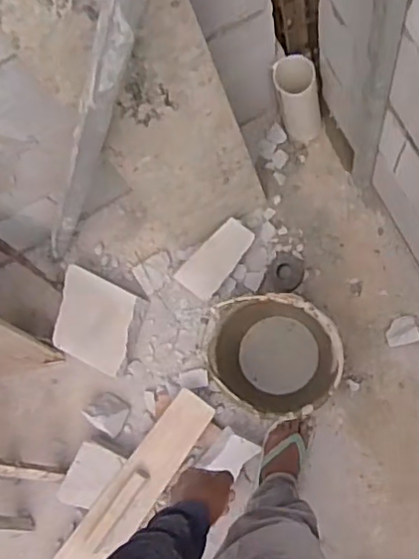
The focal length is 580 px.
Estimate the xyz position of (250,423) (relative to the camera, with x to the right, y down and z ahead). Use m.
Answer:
(0.099, 0.347, 1.360)

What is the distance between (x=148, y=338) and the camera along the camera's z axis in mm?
1447

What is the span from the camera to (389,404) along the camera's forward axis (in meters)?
1.323

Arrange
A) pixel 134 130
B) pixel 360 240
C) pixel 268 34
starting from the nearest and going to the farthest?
pixel 134 130 → pixel 268 34 → pixel 360 240

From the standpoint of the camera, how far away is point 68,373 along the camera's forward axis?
4.784 feet

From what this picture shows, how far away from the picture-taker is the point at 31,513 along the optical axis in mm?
1420

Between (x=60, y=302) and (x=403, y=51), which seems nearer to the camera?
(x=403, y=51)

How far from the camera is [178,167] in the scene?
1.208 meters

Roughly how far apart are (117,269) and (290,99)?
0.557m

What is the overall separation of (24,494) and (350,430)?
2.641 feet

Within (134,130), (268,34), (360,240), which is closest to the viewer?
(134,130)

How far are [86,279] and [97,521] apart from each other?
0.549 metres

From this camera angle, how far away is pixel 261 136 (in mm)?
1455

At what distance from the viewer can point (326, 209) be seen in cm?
142.4

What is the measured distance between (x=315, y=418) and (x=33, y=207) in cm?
76.4

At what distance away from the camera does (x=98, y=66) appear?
796 mm

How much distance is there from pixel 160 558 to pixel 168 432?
836 mm

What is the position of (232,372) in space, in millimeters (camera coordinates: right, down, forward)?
(51, 202, 1232)

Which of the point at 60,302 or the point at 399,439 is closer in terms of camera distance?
the point at 399,439

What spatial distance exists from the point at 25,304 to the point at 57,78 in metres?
0.734

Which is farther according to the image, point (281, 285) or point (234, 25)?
point (281, 285)

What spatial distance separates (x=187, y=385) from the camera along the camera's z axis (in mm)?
1390

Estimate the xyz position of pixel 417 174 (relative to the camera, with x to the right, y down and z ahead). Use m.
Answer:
(0.385, -0.189, 1.077)
